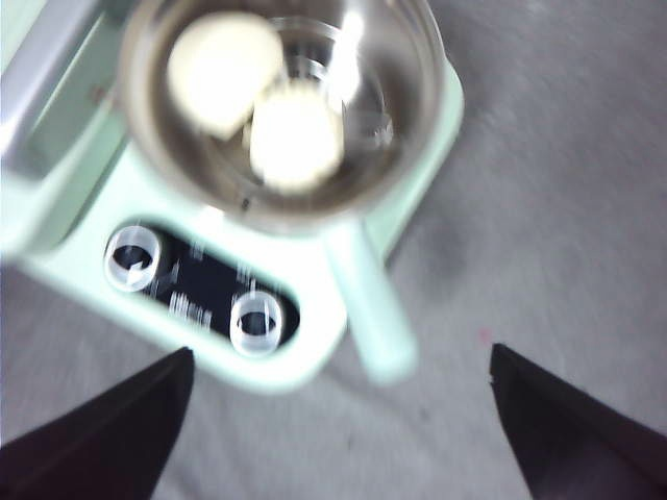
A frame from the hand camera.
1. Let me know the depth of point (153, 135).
22.5 cm
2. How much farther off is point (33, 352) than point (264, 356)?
4.7 cm
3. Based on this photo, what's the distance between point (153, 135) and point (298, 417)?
23.5 cm
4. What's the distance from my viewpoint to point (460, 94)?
31.6 cm
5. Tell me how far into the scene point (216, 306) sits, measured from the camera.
30.4 cm
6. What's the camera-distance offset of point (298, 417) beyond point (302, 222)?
13.9 cm
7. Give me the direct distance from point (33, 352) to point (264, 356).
18.6 cm
